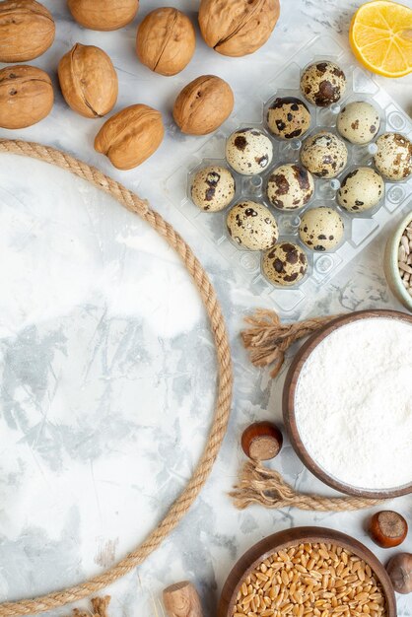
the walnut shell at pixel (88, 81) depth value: 590 mm.
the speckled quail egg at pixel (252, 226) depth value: 605 mm.
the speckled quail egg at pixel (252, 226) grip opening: 25 mm.
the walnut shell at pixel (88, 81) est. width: 30 mm.
